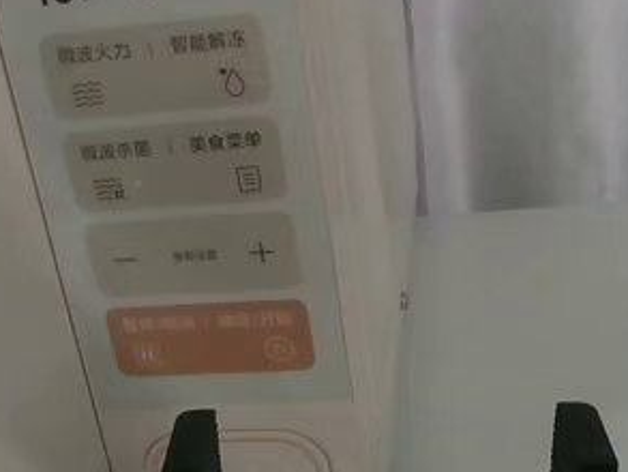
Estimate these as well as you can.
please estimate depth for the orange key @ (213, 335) 24.3 cm.
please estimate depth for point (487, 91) 54.4 cm.
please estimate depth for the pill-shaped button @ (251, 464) 26.1 cm.
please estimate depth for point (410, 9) 52.7 cm.
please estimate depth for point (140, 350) 24.8 cm.
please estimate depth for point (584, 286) 41.3 cm.
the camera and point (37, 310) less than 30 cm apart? Yes.
